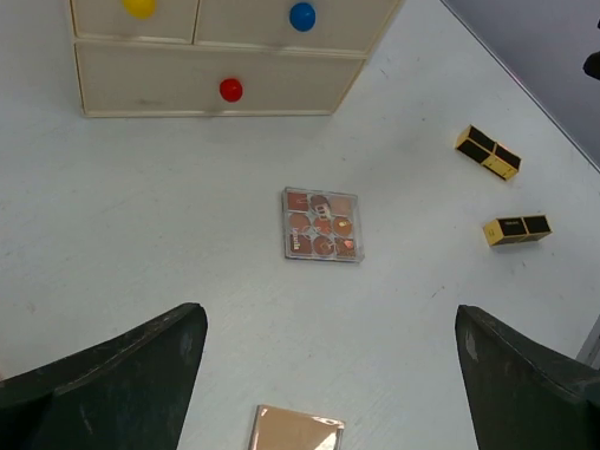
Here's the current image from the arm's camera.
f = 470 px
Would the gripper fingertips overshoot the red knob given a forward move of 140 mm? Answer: No
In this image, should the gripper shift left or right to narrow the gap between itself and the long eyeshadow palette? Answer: Left
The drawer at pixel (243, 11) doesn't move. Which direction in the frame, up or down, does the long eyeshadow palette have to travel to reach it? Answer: Up
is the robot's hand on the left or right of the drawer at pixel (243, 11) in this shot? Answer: Right
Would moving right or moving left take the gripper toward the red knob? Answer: Left
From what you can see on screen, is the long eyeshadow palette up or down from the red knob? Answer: Down
